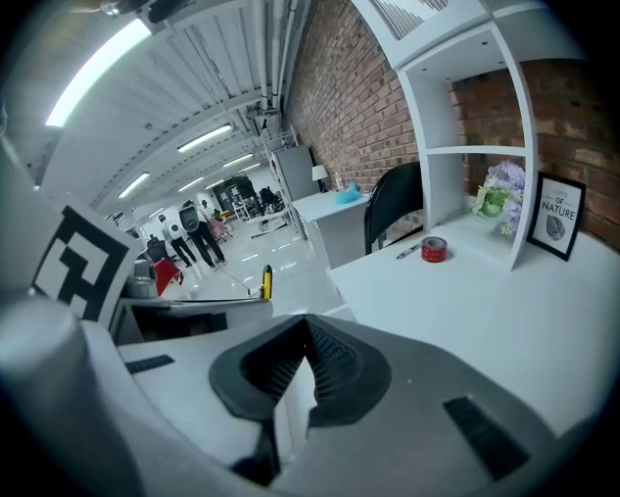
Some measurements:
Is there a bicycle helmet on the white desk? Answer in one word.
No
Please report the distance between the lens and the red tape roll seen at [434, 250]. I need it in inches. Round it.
11 inches
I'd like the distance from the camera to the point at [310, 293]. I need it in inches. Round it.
55 inches
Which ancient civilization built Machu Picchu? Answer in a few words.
The Inca
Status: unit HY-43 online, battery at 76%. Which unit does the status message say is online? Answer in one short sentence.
The unit online is HY-43.
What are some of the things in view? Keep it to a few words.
Tape roll, flowers, framed print, chair, lamp, people
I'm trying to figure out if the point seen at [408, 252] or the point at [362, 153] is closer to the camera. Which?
the point seen at [408, 252]
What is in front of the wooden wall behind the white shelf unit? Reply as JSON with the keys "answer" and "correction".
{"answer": "flowers and a framed print", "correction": "the wall is brick, not wooden"}
